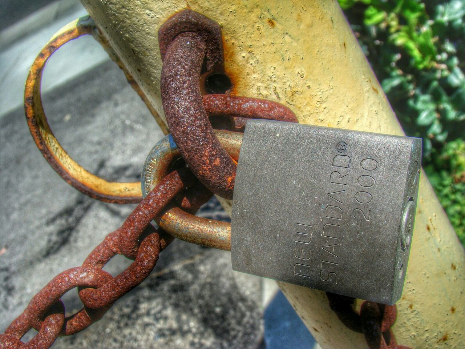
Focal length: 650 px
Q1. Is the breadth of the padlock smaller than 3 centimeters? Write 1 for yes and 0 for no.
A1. 0

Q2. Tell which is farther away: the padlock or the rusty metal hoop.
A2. The rusty metal hoop is deeper.

